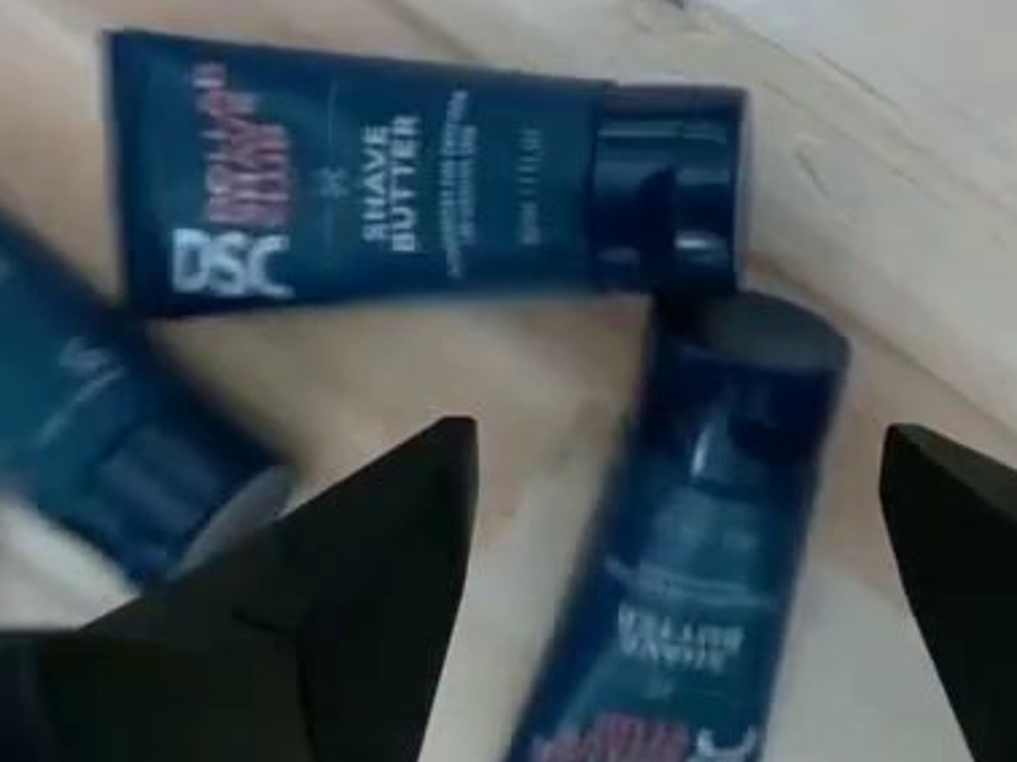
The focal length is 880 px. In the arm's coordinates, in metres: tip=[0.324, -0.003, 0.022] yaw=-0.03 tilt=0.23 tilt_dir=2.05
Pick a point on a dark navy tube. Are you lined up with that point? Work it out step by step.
Dark navy tube: pixel (337, 179)
Where the gripper would land: (684, 434)
Gap right in the picture ≈ -0.049 m
Gap up in the picture ≈ 0.034 m
Picture right, in the arm's axes = (cos(yaw), sin(yaw)) = (cos(-0.03), sin(-0.03)) = (1.000, -0.030)
Picture up, in the arm's axes = (-sin(yaw), cos(yaw)) = (0.030, 1.000)
Move = gap right · picture right + gap up · picture up = -0.049 · (1.000, -0.030) + 0.034 · (0.030, 1.000) = (-0.048, 0.035) m
Target = tip + move = (0.324, -0.003) + (-0.048, 0.035) = (0.276, 0.032) m
Distance to move = √((-0.048)² + 0.035²) = 0.059 m
Lined up (within 0.02 m)? 0.059 ≥ 0.02, so no
